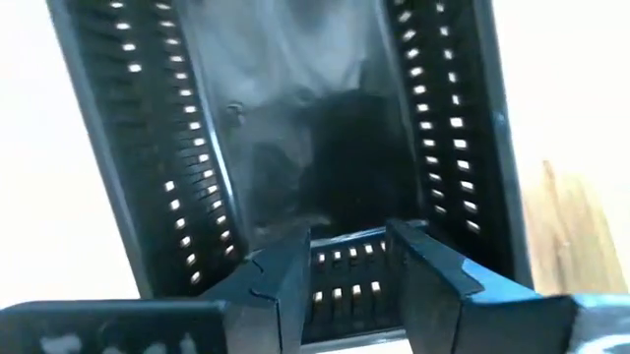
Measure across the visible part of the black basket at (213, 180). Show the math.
Real size ≈ 13.3 cm
Edges: (104, 182), (508, 126)
Apparent size = √((508 − 104)² + (182 − 126)²) = 408 px
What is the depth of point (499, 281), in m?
0.065
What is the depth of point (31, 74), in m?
0.184
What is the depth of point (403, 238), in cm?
8.9
